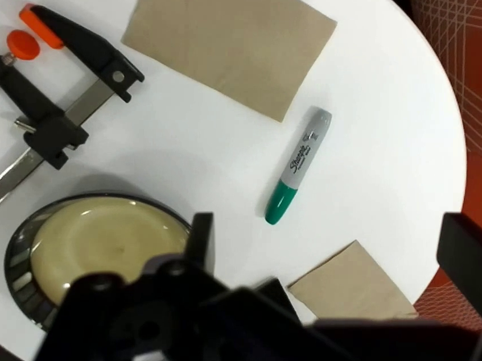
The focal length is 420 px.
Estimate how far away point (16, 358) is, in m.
1.567
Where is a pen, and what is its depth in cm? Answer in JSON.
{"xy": [297, 162], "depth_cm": 42.9}
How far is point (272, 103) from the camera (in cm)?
41.1
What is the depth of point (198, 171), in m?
0.438
